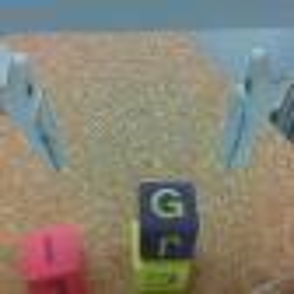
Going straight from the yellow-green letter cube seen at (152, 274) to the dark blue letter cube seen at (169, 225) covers 0.047 m.
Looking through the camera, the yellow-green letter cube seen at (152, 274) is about 0.235 m away.
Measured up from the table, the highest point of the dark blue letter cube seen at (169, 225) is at 0.070 m.
